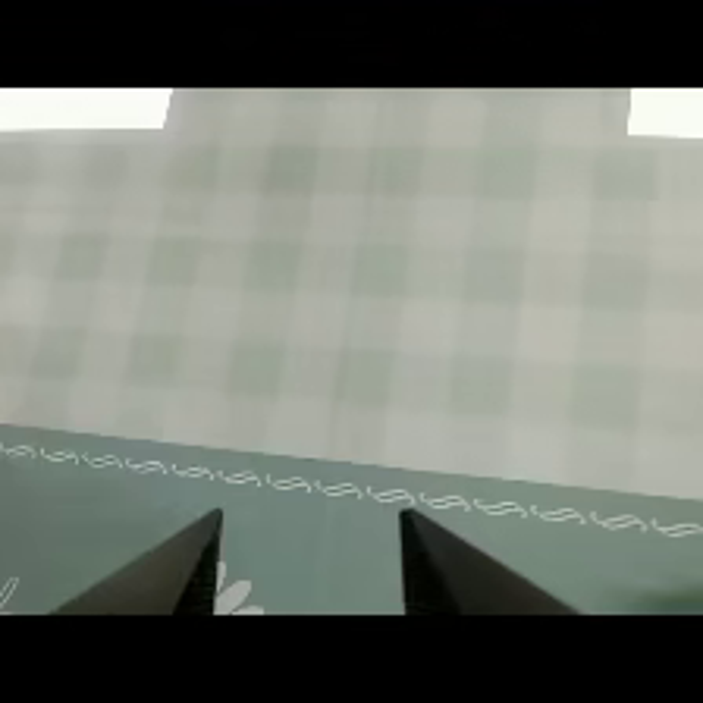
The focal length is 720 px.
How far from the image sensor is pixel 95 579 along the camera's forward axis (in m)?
0.490

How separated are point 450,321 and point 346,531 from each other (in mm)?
158

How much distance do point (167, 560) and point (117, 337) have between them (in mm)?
410

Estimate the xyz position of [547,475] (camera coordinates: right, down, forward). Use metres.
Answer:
(0.153, 0.054, 0.454)

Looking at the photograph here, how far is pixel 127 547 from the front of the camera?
0.494 m

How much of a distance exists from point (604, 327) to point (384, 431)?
15.7cm

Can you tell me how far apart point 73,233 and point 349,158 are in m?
0.226

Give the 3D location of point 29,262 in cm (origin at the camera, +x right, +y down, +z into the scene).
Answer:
(-22.0, -10.3, 57.6)

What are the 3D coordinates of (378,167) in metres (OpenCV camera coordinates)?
(0.053, -0.163, 0.526)

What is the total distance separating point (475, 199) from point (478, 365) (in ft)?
0.395

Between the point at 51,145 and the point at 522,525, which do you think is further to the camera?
the point at 51,145

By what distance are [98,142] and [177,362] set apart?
205 mm

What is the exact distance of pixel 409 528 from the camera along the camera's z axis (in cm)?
18.2

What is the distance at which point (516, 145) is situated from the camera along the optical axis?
0.507 m

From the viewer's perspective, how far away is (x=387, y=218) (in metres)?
0.516

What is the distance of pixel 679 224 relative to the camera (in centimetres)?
47.1

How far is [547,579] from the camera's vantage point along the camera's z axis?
43.9cm

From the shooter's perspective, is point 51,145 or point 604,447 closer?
point 604,447

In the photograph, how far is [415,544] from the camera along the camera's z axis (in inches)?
6.93

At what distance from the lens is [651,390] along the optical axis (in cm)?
45.3
